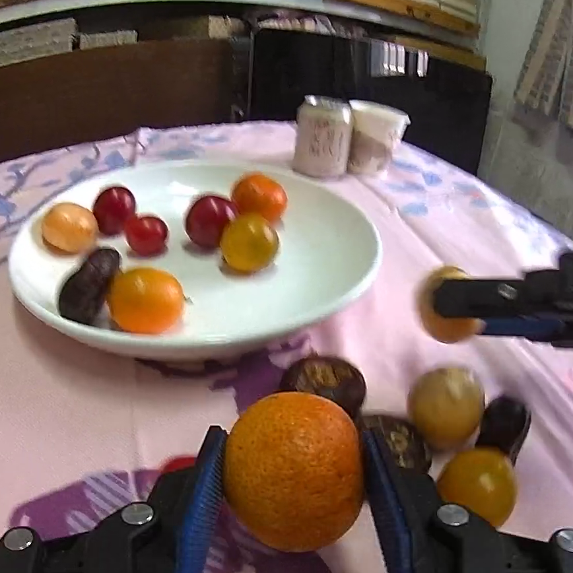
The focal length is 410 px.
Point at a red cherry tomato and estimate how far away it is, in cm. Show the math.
Pixel: (209, 214)
Edges: (194, 243), (222, 196)
Size in the image = sqrt((222 - 194)^2 + (243 - 196)^2) = 55 px
True size: about 3.8 cm
Distance from the camera = focal length * true size / size in the image = 410 * 3.8 / 55 = 28.3 cm
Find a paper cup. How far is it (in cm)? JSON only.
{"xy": [378, 125], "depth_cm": 41.6}
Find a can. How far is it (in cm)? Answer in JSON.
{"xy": [323, 119], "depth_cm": 39.9}
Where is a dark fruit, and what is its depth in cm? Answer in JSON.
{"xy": [114, 205], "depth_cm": 27.5}
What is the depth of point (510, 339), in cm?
25.7
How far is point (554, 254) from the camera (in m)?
0.363
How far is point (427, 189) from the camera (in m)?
0.446
